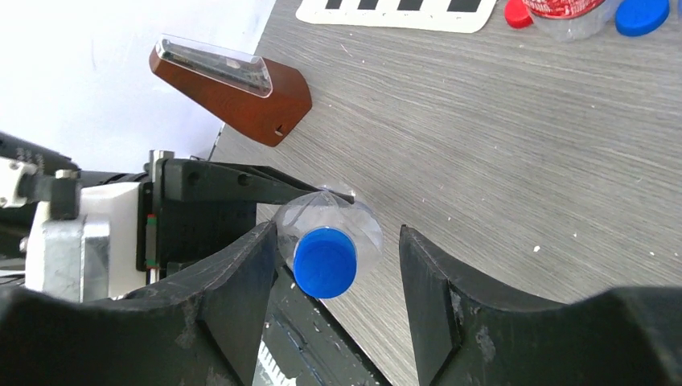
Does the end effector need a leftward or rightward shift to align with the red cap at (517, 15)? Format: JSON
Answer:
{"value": "right"}
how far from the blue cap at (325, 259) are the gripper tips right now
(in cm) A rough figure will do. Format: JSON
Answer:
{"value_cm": 2}
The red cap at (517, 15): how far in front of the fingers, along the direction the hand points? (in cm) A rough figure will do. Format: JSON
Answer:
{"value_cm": 24}
